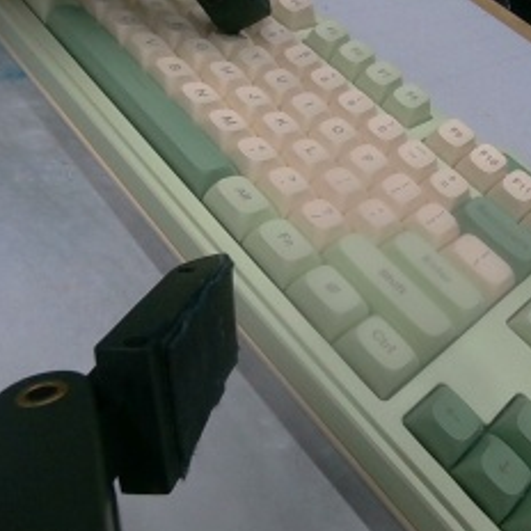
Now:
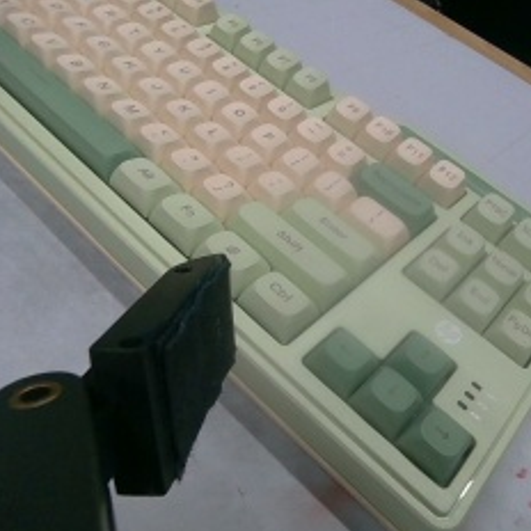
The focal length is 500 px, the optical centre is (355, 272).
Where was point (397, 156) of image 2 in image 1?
[502, 190]
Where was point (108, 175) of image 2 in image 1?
[203, 192]
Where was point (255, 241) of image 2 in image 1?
[355, 279]
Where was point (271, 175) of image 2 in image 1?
[371, 203]
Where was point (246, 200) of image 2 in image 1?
[345, 231]
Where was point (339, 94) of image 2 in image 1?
[439, 115]
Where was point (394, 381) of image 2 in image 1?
[505, 455]
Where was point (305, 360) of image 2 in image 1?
[406, 420]
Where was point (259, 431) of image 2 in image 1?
[347, 490]
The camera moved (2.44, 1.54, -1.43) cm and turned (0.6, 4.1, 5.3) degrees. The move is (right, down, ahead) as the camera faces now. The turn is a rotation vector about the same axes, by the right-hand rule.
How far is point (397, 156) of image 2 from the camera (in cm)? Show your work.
Same point in image 1: (502, 190)
Lens distortion: small
Corrected for the turn = (502, 190) rotated by (-0.6, -4.1, -5.3) degrees = (456, 185)
Parallax in x = 456 - 397 = 59 px
Pixels from centre = 456 - 355 = 101 px
Depth = (focal length * move right - pixels from centre * move ahead) / parallax = (500 * 2.44 - 101 * (-1.43)) / 59 = (1220 - (-144.43)) / 59 = 1364.43 / 59 = 23.1 cm
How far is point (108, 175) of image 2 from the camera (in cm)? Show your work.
Same point in image 1: (203, 192)
Lens distortion: small
Corrected for the turn = (203, 192) rotated by (-0.6, -4.1, -5.3) degrees = (157, 212)
Parallax in x = 157 - 108 = 49 px
Pixels from centre = 157 - 355 = -198 px
Depth = (focal length * move right - pixels from centre * move ahead) / parallax = (500 * 2.44 - (-198) * (-1.43)) / 49 = (1220 - 283.14) / 49 = 936.86 / 49 = 19.1 cm
